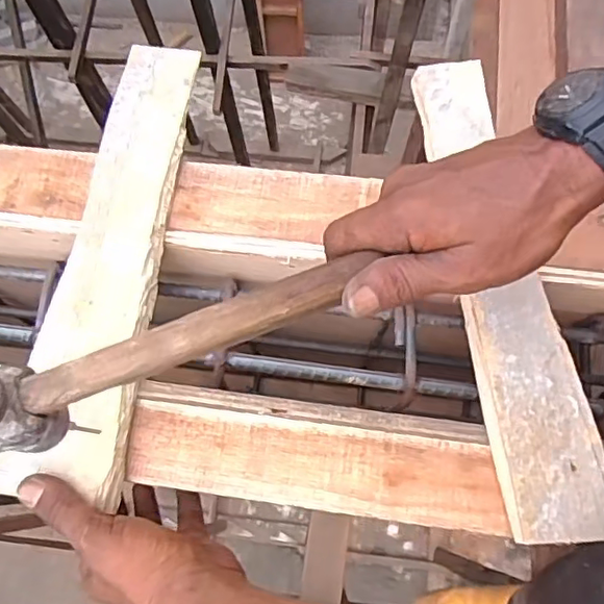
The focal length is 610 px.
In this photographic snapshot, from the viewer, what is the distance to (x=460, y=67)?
0.465 meters

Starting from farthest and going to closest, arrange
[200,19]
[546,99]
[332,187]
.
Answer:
[200,19]
[332,187]
[546,99]

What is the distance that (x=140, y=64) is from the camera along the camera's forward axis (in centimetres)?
47.9

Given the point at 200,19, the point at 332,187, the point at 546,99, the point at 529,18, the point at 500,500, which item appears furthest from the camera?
the point at 200,19

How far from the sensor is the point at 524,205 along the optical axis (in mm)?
283

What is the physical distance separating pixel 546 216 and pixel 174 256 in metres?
0.288

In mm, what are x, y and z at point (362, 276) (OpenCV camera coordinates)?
(30, -13, 300)

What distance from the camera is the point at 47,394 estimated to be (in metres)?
0.275

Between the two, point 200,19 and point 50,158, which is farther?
point 200,19

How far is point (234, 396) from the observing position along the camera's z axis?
422mm

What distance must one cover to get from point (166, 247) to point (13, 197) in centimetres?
12.8

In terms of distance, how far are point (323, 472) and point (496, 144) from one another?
0.232 meters

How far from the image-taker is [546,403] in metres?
0.391

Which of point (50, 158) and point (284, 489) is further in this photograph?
point (50, 158)

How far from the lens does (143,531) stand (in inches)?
14.30

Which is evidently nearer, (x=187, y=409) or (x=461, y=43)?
(x=187, y=409)

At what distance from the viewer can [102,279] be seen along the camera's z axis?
1.408ft

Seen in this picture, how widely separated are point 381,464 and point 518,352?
4.56 inches

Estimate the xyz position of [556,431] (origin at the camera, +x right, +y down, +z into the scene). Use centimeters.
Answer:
(16.0, 8.1, 38.7)

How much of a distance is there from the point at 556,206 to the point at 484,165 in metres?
0.039

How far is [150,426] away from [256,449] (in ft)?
0.244

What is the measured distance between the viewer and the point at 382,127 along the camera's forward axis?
1666 mm

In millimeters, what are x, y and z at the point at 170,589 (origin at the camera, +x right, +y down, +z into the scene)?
(-71, 155, 339)
